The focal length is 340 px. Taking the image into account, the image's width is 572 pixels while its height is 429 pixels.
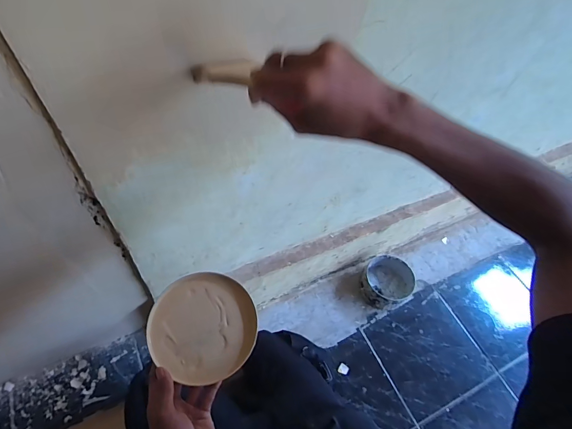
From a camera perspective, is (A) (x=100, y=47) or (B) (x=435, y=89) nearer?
(A) (x=100, y=47)

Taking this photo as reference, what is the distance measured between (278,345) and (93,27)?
0.700m

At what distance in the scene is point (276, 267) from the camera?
2.890 feet

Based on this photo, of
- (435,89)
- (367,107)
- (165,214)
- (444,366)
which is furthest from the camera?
(444,366)

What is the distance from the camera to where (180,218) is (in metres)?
0.618

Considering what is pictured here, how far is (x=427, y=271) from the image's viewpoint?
1.142 metres

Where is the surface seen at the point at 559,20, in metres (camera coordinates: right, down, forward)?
(0.505, -0.358, 0.650)

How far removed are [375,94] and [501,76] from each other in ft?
1.949

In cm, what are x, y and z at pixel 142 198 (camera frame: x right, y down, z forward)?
(-22.5, -2.5, 53.2)

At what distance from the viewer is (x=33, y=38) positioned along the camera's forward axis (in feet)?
1.030

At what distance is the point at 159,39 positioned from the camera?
358mm

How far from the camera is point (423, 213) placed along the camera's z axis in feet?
3.519

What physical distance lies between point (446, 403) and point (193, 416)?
2.505 ft

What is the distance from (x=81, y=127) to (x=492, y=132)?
0.980m

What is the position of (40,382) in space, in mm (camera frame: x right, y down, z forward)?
(-615, 420, 842)

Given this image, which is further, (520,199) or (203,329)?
(203,329)

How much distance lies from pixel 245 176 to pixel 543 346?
464 mm

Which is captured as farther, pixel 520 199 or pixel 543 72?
pixel 543 72

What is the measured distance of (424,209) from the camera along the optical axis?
106.6 cm

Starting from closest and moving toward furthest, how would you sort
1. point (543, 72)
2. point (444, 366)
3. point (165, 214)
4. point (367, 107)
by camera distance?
point (367, 107) → point (165, 214) → point (543, 72) → point (444, 366)

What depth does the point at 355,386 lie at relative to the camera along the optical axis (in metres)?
0.918

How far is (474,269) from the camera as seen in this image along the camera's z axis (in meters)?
1.141

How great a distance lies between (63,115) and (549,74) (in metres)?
0.991
